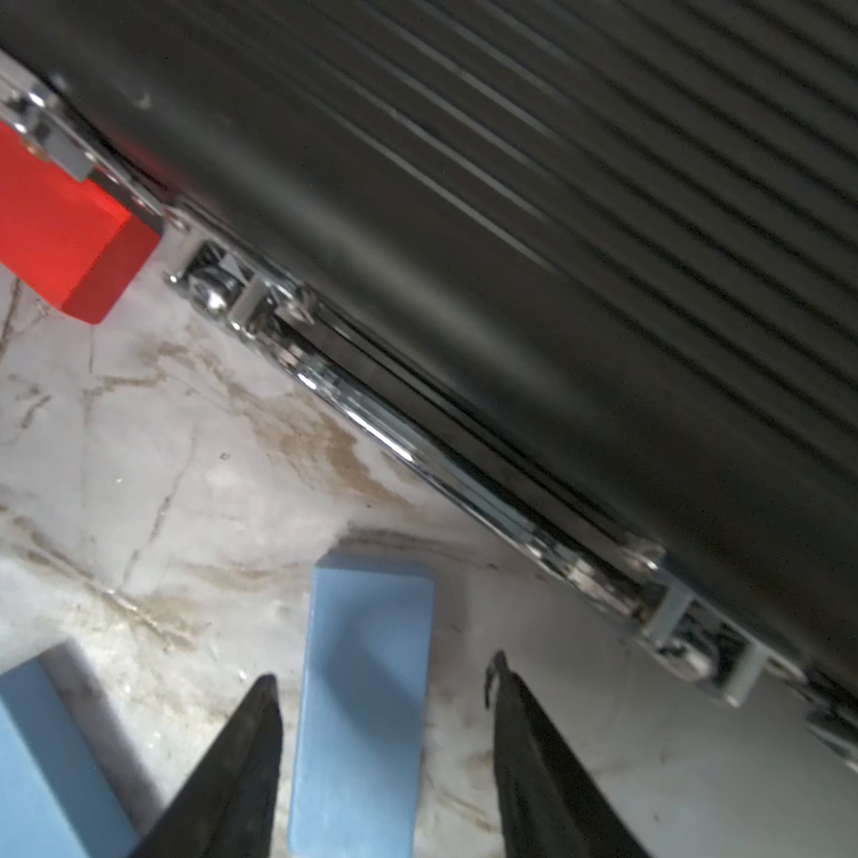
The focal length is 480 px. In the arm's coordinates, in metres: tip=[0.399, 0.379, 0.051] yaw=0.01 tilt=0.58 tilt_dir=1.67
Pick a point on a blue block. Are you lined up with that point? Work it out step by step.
Blue block: at (353, 806)
Going straight down, the gripper lands at: (396, 672)
Offset right in the image ≈ -0.010 m
Offset up in the image ≈ -0.028 m
Image right, in the arm's axes = (cos(yaw), sin(yaw)) = (cos(0.01), sin(0.01)) = (1.000, 0.010)
Image up, in the arm's axes = (-sin(yaw), cos(yaw)) = (-0.010, 1.000)
Move = offset right × image right + offset up × image up = -0.010 × (1.000, 0.010) + (-0.028) × (-0.010, 1.000) = (-0.010, -0.028) m
Goal = tip + move = (0.399, 0.379) + (-0.010, -0.028) = (0.389, 0.351) m
Distance to move = √((-0.010)² + (-0.028)²) = 0.030 m
Lined up (within 0.02 m)? 0.030 ≥ 0.02, so no
